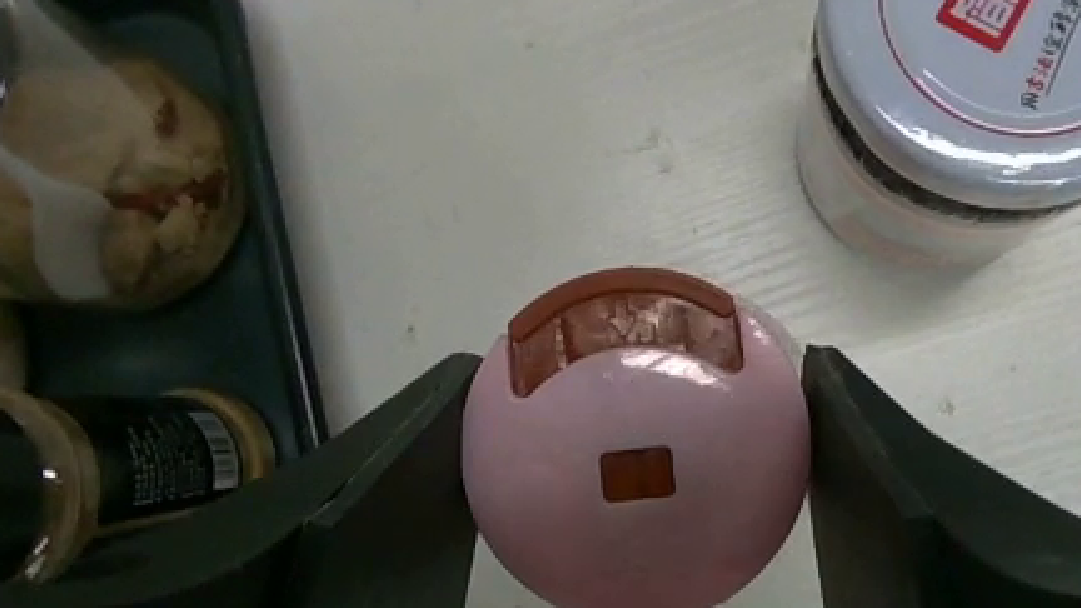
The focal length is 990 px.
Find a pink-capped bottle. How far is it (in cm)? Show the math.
Location: (636, 486)
Endpoints: (464, 446), (809, 446)
Size in pixels = 809 - 464 = 345 px
Physical size: about 4.5 cm
Depth = focal length * physical size / size in pixels = 990 * 4.5 / 345 = 12.9 cm
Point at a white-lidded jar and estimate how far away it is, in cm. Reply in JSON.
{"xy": [1024, 13], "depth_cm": 14.9}
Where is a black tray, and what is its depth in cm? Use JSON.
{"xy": [279, 298], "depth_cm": 22.7}
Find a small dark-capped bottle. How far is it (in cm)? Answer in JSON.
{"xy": [48, 476], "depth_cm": 16.6}
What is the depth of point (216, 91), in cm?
25.9
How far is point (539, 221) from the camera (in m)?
0.248
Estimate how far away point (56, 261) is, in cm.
21.0
